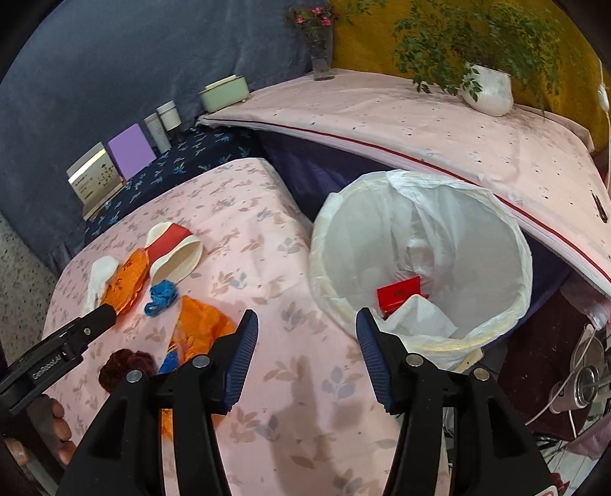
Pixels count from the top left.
**Question:** Is it the case that the white-lined bin @ [459, 237] lies farther from the camera than the red box @ [398, 296]?
**Answer:** no

**Question:** Let me know the depth of the flower vase @ [323, 57].
**Answer:** approx. 83.5 centimetres

**Question:** What depth would a depth sensor at the camera report for pixel [299, 53]?
**Answer:** approx. 91.7 centimetres

**Question:** Distance from camera: which is greater, pixel [316, 265] or the pink-covered shelf @ [421, 126]?
**Answer:** the pink-covered shelf @ [421, 126]

**Question:** checking depth order, pixel [185, 318] or pixel [155, 243] nearer the camera?
**Answer:** pixel [185, 318]

**Question:** Guess how far pixel [381, 133] is from the lens.
**Answer:** approx. 34.6 centimetres

